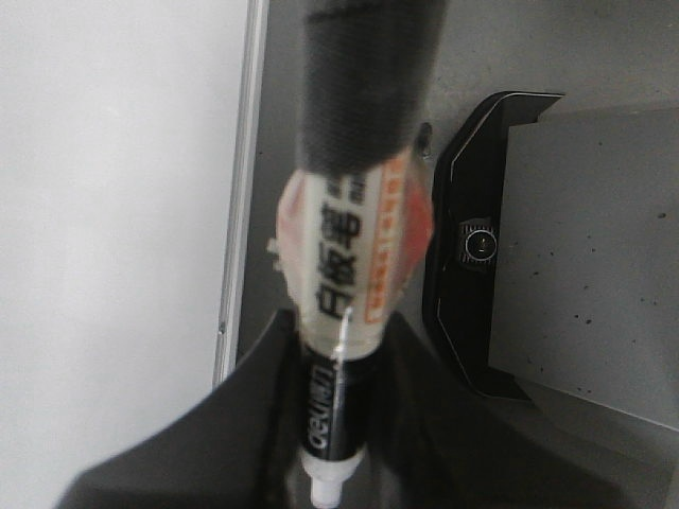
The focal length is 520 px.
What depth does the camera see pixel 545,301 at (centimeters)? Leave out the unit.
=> 66.4
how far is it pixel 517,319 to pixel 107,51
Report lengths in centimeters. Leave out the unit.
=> 62.5
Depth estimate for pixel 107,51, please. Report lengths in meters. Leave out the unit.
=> 0.270
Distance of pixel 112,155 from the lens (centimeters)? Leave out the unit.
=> 27.8
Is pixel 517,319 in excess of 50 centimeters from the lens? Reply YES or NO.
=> YES.
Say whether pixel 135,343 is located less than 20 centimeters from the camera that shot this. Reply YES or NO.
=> NO.
